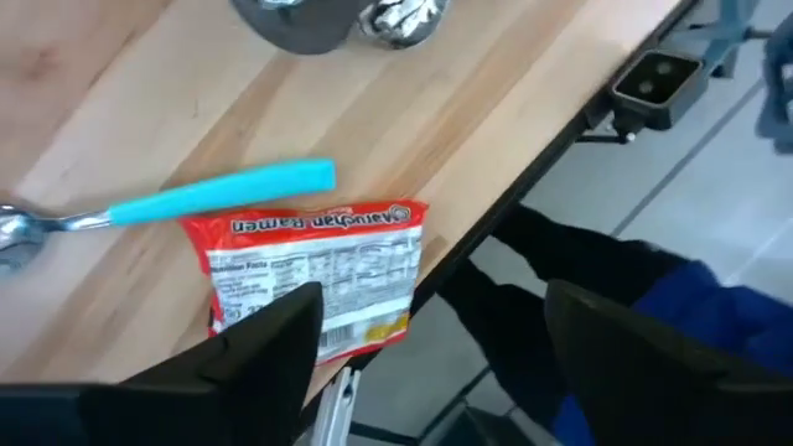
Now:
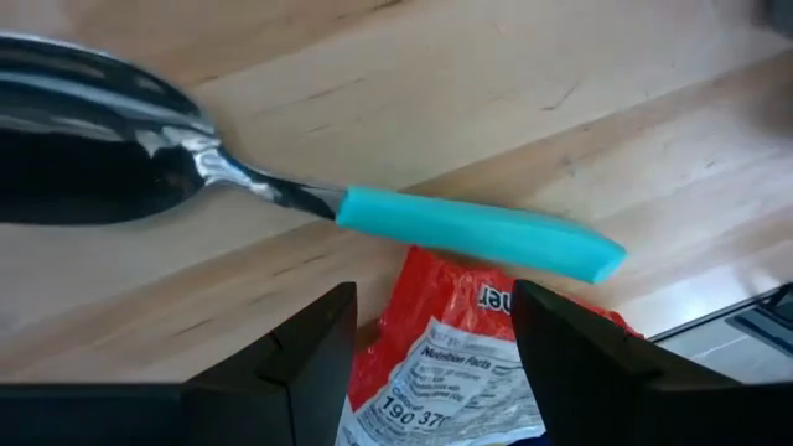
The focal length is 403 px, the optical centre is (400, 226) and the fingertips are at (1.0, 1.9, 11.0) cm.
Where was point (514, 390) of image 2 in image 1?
[313, 275]
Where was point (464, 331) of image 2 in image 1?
[228, 250]
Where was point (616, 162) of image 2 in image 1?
[276, 116]
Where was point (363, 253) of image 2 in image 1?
[172, 236]
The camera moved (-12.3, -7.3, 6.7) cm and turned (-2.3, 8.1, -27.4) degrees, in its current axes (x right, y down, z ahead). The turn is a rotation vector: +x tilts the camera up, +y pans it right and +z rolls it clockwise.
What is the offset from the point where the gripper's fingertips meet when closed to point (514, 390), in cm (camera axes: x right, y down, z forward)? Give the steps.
In image 1: (313, 275)
Lens distortion: small
Corrected for the turn = (313, 275) rotated by (2.3, -8.1, 27.4) degrees = (244, 200)
Parallax in x = 244 − 514 = -270 px
Pixels from centre = 244 − 400 = -156 px
Depth = (focal length × move right − pixels from centre × move ahead) / parallax = (403 × (-12.3) − (-156) × 6.7) / (-270) = (-4956.9 − (-1045.2)) / (-270) = -3911.7 / (-270) = 14.5 cm
Right of the camera = (x − centre x) × depth / focal length = (514 − 400) × 14.5 / 403 = 4.1 cm
Down from the camera = (y − centre y) × depth / focal length = (390 − 226) × 14.5 / 403 = 5.9 cm
From the fingertips = (right, down, depth) − fingertips = (4.1, 5.9, 14.5) − (1.0, 1.9, 11.0) = (3.1, 4.0, 3.5) cm
Would closing now pinch that exact spot? no
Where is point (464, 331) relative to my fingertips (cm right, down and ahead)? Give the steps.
In image 1: (228, 250)
Lens distortion: small
Corrected for the turn = (228, 250) rotated by (2.3, -8.1, 27.4) degrees = (170, 133)
Parallax in x = 170 − 464 = -294 px
Pixels from centre = 170 − 400 = -230 px
Depth = (focal length × move right − pixels from centre × move ahead) / parallax = (403 × (-12.3) − (-230) × 6.7) / (-294) = (-4956.9 − (-1541)) / (-294) = -3415.9 / (-294) = 11.6 cm
Right of the camera = (x − centre x) × depth / focal length = (464 − 400) × 11.6 / 403 = 1.8 cm
Down from the camera = (y − centre y) × depth / focal length = (331 − 226) × 11.6 / 403 = 3.0 cm
From the fingertips = (right, down, depth) − fingertips = (1.8, 3.0, 11.6) − (1.0, 1.9, 11.0) = (0.8, 1.1, 0.6) cm
Would closing now pinch that exact spot? maybe
